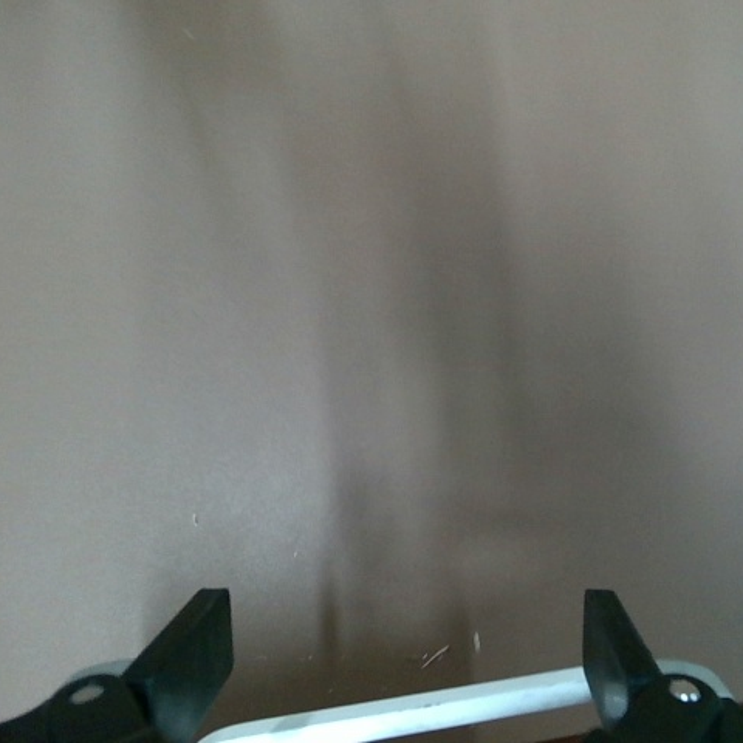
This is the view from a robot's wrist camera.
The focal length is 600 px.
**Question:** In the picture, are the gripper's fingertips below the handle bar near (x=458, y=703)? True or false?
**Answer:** False

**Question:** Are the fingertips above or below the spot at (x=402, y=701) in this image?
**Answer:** Above

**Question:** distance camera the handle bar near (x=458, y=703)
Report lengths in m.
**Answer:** 0.204 m

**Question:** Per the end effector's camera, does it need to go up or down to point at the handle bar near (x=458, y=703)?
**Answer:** Down

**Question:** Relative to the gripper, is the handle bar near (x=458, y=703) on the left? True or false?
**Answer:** False

